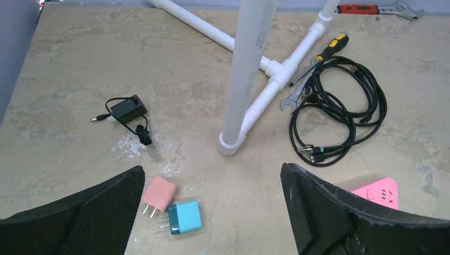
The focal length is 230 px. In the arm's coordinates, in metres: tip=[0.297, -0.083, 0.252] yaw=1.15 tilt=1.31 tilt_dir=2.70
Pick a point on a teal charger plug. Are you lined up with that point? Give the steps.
Teal charger plug: at (184, 219)
Where the gripper would land if it went straight down: (210, 213)
Offset right in the image: about -0.036 m
Offset up in the image: about -0.012 m
Image right, in the arm's axes = (cos(yaw), sin(yaw)) = (cos(1.15), sin(1.15)) = (0.408, 0.913)
Image up, in the arm's axes = (-sin(yaw), cos(yaw)) = (-0.913, 0.408)
Move = offset right * image right + offset up * image up = -0.036 * (0.408, 0.913) + (-0.012) * (-0.913, 0.408) = (-0.004, -0.038) m
New position = tip + move = (0.297, -0.083) + (-0.004, -0.038) = (0.293, -0.121) m
Distance to move = sqrt((-0.004)^2 + (-0.038)^2) = 0.038 m
Lined up (within 0.02 m)? 0.038 >= 0.02, so no
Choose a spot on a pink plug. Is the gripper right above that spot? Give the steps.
Pink plug: at (158, 196)
Where the gripper would land if it went straight down: (210, 213)
Offset right in the image: about -0.078 m
Offset up in the image: about 0.019 m
Image right, in the arm's axes = (cos(yaw), sin(yaw)) = (cos(1.15), sin(1.15)) = (0.408, 0.913)
Image up, in the arm's axes = (-sin(yaw), cos(yaw)) = (-0.913, 0.408)
Move = offset right * image right + offset up * image up = -0.078 * (0.408, 0.913) + 0.019 * (-0.913, 0.408) = (-0.049, -0.063) m
New position = tip + move = (0.297, -0.083) + (-0.049, -0.063) = (0.248, -0.146) m
Distance to move = sqrt((-0.049)^2 + (-0.063)^2) = 0.080 m
Lined up (within 0.02 m)? 0.080 >= 0.02, so no
